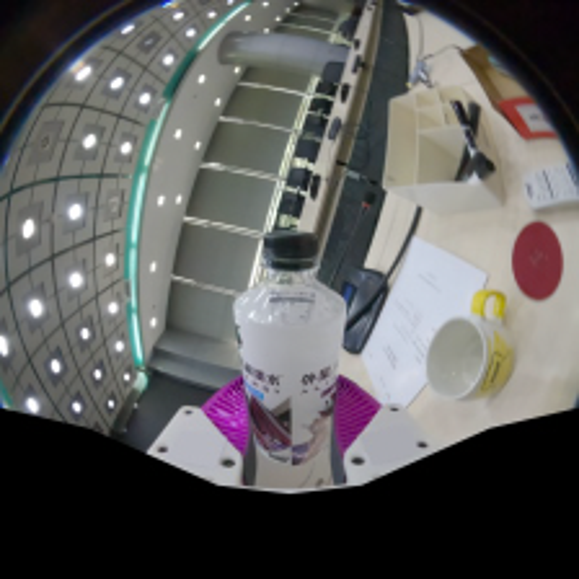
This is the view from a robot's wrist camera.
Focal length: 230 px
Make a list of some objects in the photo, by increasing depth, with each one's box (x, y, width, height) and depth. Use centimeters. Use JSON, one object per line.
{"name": "beige desk organizer", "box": [385, 85, 116, 130], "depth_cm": 24.1}
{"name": "white paper sheet", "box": [362, 238, 124, 168], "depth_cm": 31.2}
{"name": "black office chair", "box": [308, 98, 25, 18], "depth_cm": 406.5}
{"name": "black office chair", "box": [302, 114, 26, 26], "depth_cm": 416.9}
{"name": "black office chair", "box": [295, 137, 26, 26], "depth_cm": 427.9}
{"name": "black office chair", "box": [287, 168, 26, 23], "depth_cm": 445.9}
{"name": "black office chair", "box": [279, 191, 26, 26], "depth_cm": 454.3}

